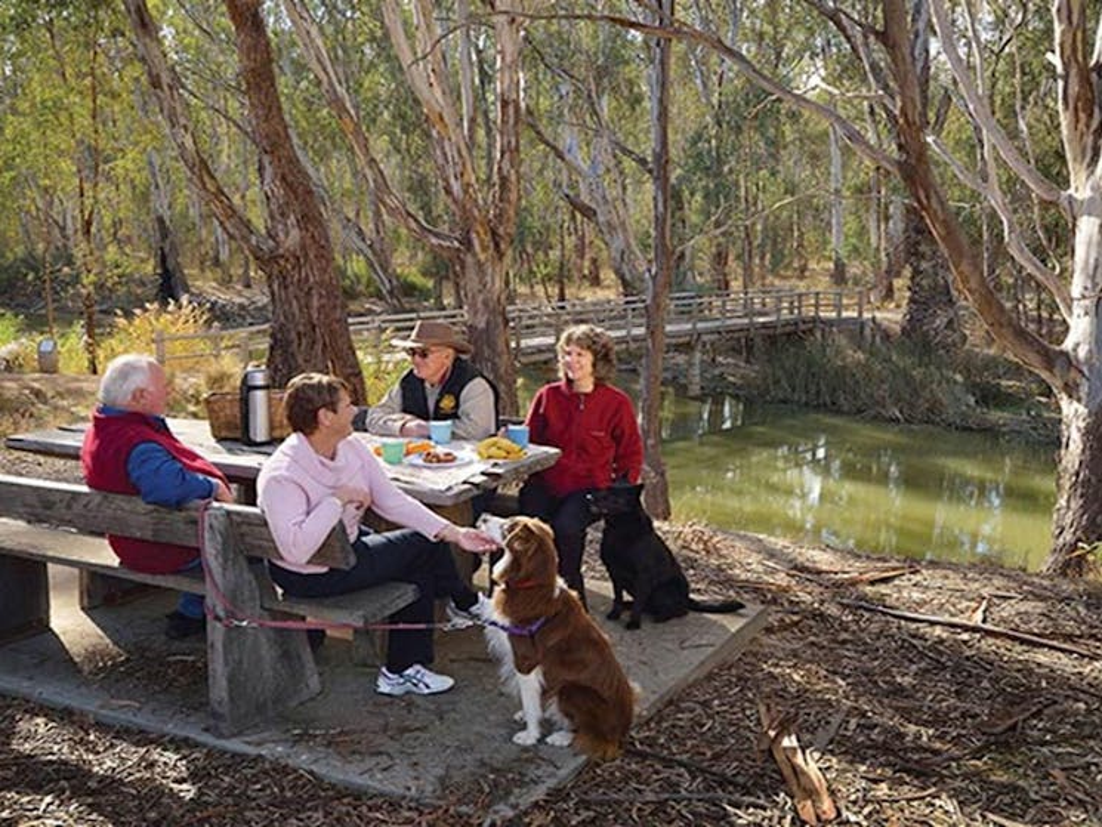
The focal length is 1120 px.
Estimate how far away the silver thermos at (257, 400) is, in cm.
453.9
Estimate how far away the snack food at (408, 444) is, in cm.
439.5
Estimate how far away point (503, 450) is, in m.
4.285
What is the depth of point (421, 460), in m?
4.254
